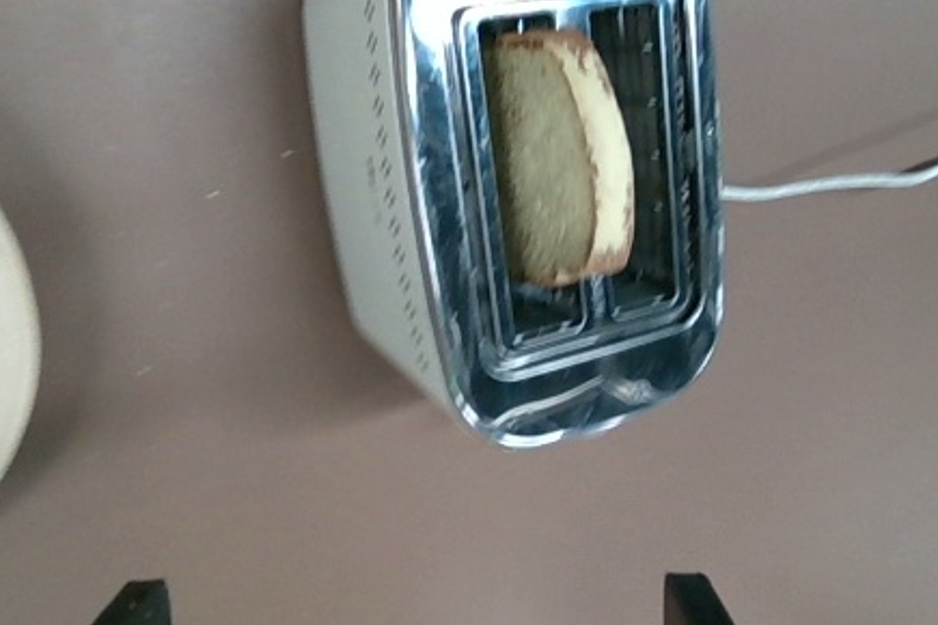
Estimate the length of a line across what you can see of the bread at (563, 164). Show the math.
Physical span ≈ 10.0 cm
Endpoints: (547, 30), (578, 280)
Span in the image = sqrt((578 - 547)^2 + (280 - 30)^2) = 252 px
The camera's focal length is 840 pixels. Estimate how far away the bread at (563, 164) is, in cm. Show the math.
Depth = focal length * physical span / span in the image = 840 * 10.0 / 252 = 33.3 cm
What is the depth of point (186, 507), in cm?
51.0
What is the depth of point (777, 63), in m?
0.62
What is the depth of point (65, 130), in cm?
44.2
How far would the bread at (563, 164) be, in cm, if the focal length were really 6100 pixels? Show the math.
Depth = focal length * physical span / span in the image = 6100 * 10.0 / 252 = 242.1 cm
